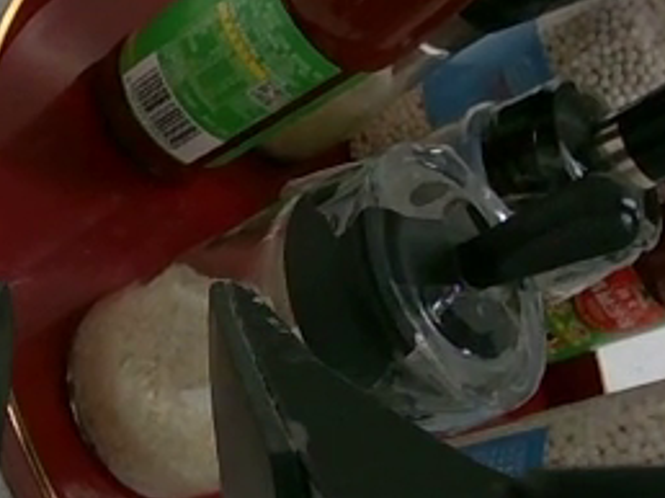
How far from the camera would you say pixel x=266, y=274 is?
~22.7 cm
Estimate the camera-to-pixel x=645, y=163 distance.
~30.0 cm
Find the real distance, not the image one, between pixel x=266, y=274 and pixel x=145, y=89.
~9.8 cm
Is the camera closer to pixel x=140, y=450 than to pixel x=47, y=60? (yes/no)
yes
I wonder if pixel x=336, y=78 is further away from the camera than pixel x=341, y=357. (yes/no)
yes
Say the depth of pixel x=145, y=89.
~29.9 cm
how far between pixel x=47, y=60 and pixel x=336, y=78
~9.5 cm
